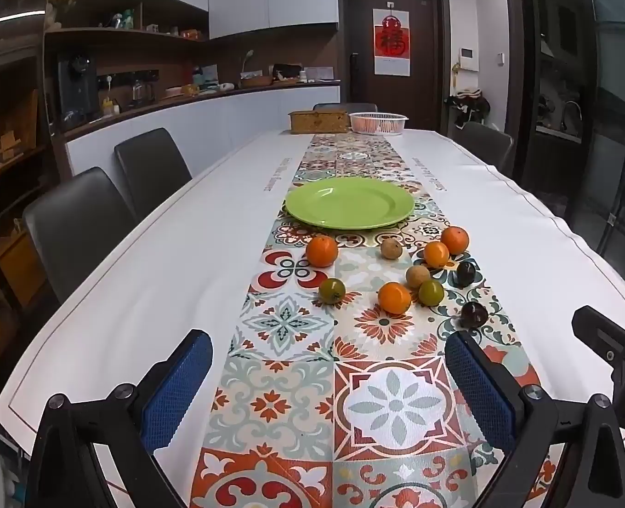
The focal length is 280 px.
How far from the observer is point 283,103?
196.8 centimetres

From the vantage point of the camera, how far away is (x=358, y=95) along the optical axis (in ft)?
7.494

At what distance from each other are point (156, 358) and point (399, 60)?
2.761 metres

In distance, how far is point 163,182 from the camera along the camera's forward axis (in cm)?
109.8

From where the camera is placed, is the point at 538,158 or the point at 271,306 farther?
the point at 538,158

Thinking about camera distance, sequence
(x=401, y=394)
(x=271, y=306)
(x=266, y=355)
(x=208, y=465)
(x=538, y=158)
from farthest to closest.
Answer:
(x=538, y=158), (x=271, y=306), (x=266, y=355), (x=401, y=394), (x=208, y=465)

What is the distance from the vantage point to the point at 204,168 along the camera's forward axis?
5.552 ft

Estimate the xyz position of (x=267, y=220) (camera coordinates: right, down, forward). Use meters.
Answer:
(-0.076, -0.057, 0.473)

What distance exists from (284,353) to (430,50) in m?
2.820

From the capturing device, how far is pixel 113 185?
775 millimetres

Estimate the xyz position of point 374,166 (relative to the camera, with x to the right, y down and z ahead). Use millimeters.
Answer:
(160, -229, 705)

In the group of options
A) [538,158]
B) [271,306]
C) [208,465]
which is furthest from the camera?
[538,158]

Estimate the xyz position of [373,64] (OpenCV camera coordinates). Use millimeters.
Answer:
(527, -1716, 2101)

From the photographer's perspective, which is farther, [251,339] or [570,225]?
[570,225]

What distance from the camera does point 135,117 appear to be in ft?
3.263

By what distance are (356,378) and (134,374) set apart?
0.215 meters

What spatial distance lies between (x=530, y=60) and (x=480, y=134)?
1.374 meters

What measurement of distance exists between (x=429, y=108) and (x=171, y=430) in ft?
9.363

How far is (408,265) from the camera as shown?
34.4 centimetres

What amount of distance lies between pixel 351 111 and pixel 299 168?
2.918ft

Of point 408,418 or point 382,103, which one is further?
point 382,103

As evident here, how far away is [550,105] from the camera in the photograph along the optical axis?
1696 millimetres

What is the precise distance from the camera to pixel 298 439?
0.577 feet
